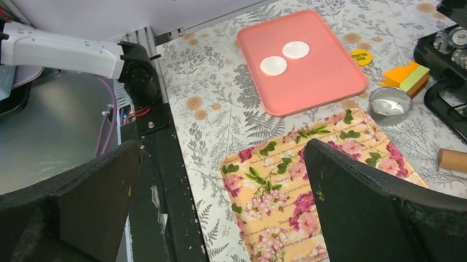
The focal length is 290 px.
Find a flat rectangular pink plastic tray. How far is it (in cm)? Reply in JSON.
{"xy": [326, 78], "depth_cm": 62.5}
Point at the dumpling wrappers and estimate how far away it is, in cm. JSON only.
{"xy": [274, 65], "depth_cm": 67.7}
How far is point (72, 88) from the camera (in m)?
0.79
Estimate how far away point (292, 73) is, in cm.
65.2
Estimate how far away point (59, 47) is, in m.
0.51
